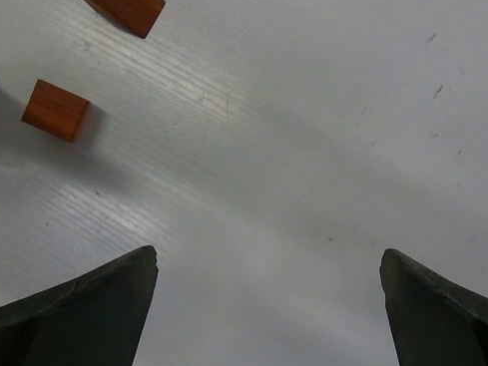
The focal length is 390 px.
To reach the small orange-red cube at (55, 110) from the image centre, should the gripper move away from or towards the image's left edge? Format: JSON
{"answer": "towards"}

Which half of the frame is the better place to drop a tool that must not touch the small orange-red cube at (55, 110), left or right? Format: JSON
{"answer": "right"}

